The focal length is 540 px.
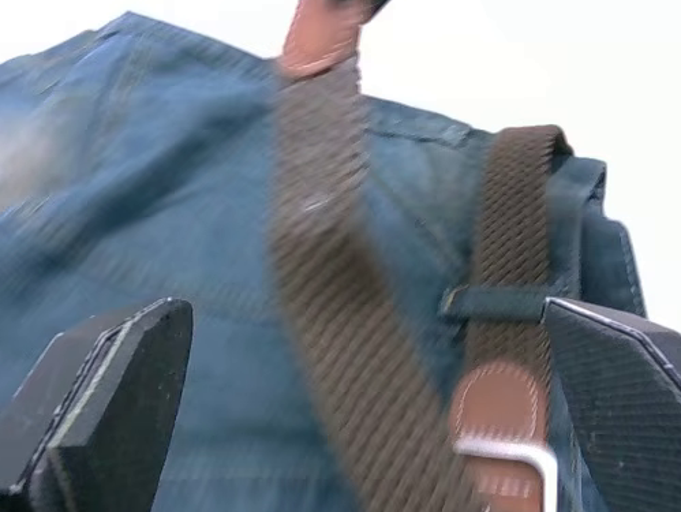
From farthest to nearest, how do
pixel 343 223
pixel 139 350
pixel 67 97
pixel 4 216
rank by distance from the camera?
pixel 67 97 > pixel 4 216 > pixel 343 223 > pixel 139 350

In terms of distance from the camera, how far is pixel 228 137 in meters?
0.277

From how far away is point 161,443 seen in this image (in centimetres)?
8.2

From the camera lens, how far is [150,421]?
7.6 cm

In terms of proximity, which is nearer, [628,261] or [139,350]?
[139,350]

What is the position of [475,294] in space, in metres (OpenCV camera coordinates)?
(0.046, 0.013, 0.183)

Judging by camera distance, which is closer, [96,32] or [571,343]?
[571,343]

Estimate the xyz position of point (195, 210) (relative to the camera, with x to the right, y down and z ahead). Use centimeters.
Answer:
(-5.6, -1.7, 21.0)

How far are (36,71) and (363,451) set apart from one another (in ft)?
0.954

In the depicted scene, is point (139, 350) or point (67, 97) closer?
point (139, 350)

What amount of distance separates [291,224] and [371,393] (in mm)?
48

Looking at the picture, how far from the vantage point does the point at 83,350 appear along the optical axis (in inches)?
2.71

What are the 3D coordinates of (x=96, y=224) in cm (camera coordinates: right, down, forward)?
(-8.8, -1.1, 19.5)

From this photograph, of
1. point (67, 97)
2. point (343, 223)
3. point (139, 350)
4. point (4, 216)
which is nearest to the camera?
point (139, 350)

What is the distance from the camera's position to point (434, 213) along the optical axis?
222mm

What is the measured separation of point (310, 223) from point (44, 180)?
13.2 centimetres

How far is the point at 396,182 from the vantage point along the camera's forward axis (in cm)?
24.4

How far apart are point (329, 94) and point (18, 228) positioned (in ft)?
0.390

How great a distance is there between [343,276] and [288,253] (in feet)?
0.052

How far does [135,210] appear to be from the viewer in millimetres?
206

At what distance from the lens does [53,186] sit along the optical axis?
21.1 centimetres

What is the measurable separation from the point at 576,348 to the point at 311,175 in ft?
0.269

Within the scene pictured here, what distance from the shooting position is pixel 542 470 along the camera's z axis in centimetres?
13.3
